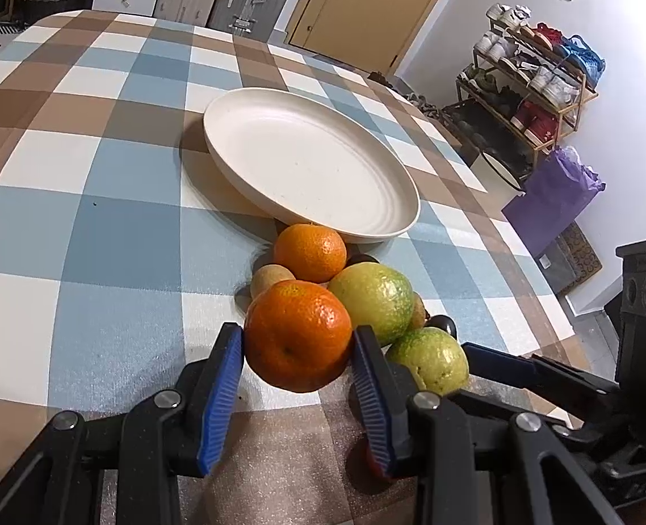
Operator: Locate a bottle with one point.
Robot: not in this picture
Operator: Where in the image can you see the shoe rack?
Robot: (522, 85)
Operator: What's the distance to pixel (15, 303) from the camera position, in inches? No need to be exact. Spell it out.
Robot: five inches
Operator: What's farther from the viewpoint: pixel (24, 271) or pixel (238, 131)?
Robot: pixel (238, 131)
